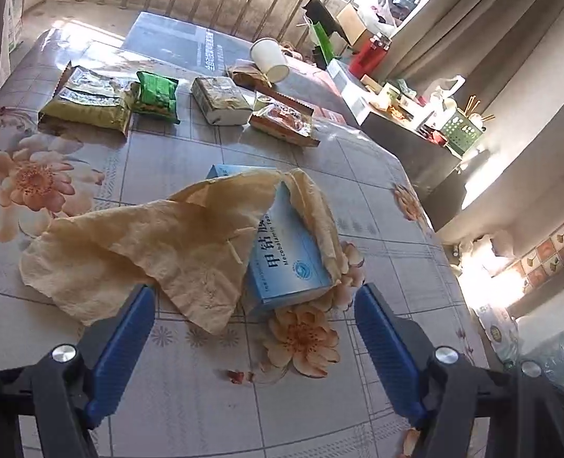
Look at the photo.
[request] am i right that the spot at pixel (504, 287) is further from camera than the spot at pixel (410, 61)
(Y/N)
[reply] Y
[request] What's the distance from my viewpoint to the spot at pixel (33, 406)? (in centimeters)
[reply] 5.1 cm
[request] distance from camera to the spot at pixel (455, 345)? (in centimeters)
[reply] 33.6 cm
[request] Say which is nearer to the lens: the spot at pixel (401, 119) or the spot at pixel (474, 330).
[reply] the spot at pixel (474, 330)
